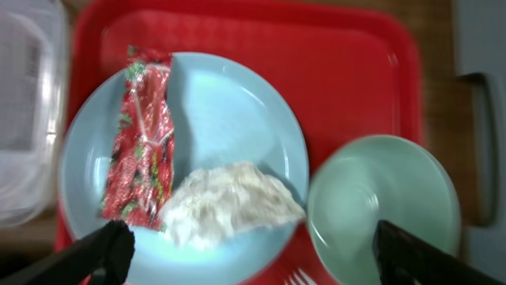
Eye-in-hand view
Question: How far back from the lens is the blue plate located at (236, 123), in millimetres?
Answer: 222 millimetres

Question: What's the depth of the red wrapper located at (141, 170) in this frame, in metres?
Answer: 0.198 metres

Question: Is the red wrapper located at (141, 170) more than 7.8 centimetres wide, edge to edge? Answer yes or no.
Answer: no

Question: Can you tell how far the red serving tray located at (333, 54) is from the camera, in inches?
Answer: 9.7 inches

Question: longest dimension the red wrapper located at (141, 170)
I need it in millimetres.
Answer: 135 millimetres

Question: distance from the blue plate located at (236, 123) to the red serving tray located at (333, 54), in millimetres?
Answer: 117 millimetres

